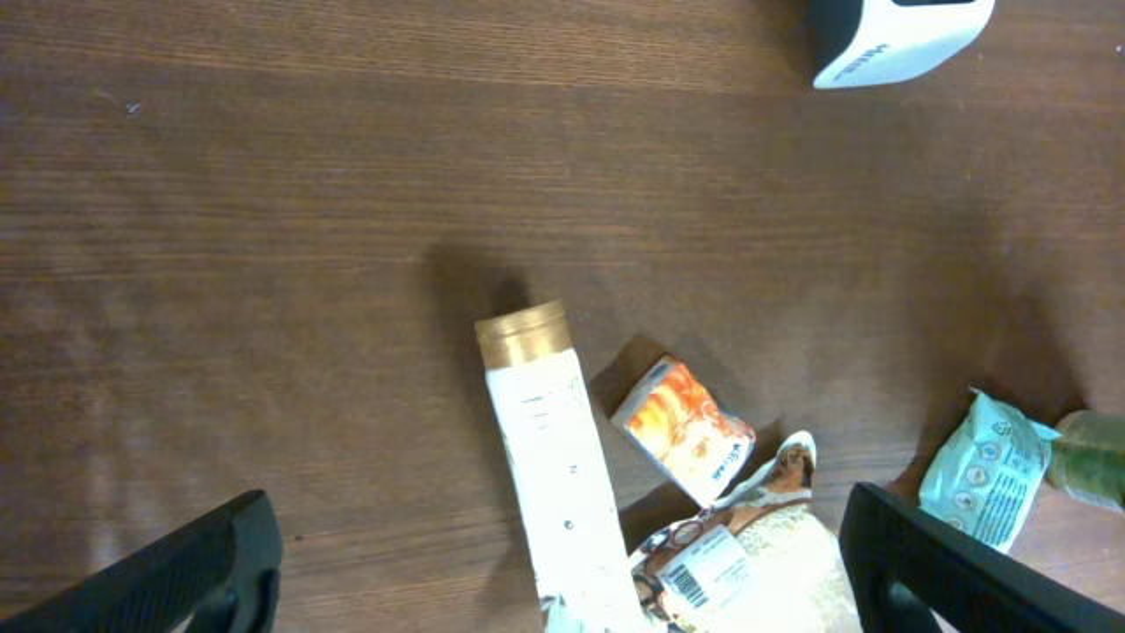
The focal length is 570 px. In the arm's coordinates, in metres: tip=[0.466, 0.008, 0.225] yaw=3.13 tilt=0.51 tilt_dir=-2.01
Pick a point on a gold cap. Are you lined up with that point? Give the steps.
Gold cap: at (524, 334)
Where the gripper would land: (470, 376)
Offset right in the image ≈ 0.024 m
Offset up in the image ≈ 0.025 m
Image right, in the arm's axes = (cos(yaw), sin(yaw)) = (cos(3.13), sin(3.13)) = (-1.000, 0.012)
Image up, in the arm's axes = (-sin(yaw), cos(yaw)) = (-0.012, -1.000)
Move = offset right × image right + offset up × image up = 0.024 × (-1.000, 0.012) + 0.025 × (-0.012, -1.000) = (-0.024, -0.025) m
Goal = tip + move = (0.466, 0.008) + (-0.024, -0.025) = (0.442, -0.017) m
Distance to move = √((-0.024)² + (-0.025)²) = 0.035 m
Lined up (within 0.02 m)? 0.035 ≥ 0.02, so no
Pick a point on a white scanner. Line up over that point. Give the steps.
White scanner: at (888, 41)
Where the gripper would land: (470, 376)
Offset right in the image ≈ 0.226 m
Offset up in the image ≈ 0.191 m
Image right, in the arm's axes = (cos(yaw), sin(yaw)) = (cos(3.13), sin(3.13)) = (-1.000, 0.012)
Image up, in the arm's axes = (-sin(yaw), cos(yaw)) = (-0.012, -1.000)
Move = offset right × image right + offset up × image up = 0.226 × (-1.000, 0.012) + 0.191 × (-0.012, -1.000) = (-0.228, -0.188) m
Goal = tip + move = (0.466, 0.008) + (-0.228, -0.188) = (0.238, -0.180) m
Distance to move = √((-0.228)² + (-0.188)²) = 0.296 m
Lined up already (within 0.02 m)? 0.296 ≥ 0.02, so no
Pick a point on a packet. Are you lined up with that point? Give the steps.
Packet: at (987, 472)
Where the gripper would land: (470, 376)
Offset right in the image ≈ 0.337 m
Offset up in the image ≈ -0.065 m
Image right, in the arm's axes = (cos(yaw), sin(yaw)) = (cos(3.13), sin(3.13)) = (-1.000, 0.012)
Image up, in the arm's axes = (-sin(yaw), cos(yaw)) = (-0.012, -1.000)
Move = offset right × image right + offset up × image up = 0.337 × (-1.000, 0.012) + (-0.065) × (-0.012, -1.000) = (-0.336, 0.069) m
Goal = tip + move = (0.466, 0.008) + (-0.336, 0.069) = (0.130, 0.077) m
Distance to move = √((-0.336)² + 0.069²) = 0.343 m
Lined up (within 0.02 m)? 0.343 ≥ 0.02, so no
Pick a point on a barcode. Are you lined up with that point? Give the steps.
Barcode: at (681, 579)
Where the gripper would land: (470, 376)
Offset right in the image ≈ 0.117 m
Offset up in the image ≈ -0.113 m
Image right, in the arm's axes = (cos(yaw), sin(yaw)) = (cos(3.13), sin(3.13)) = (-1.000, 0.012)
Image up, in the arm's axes = (-sin(yaw), cos(yaw)) = (-0.012, -1.000)
Move = offset right × image right + offset up × image up = 0.117 × (-1.000, 0.012) + (-0.113) × (-0.012, -1.000) = (-0.116, 0.114) m
Goal = tip + move = (0.466, 0.008) + (-0.116, 0.114) = (0.350, 0.122) m
Distance to move = √((-0.116)² + 0.114²) = 0.163 m
Lined up (within 0.02 m)? 0.163 ≥ 0.02, so no
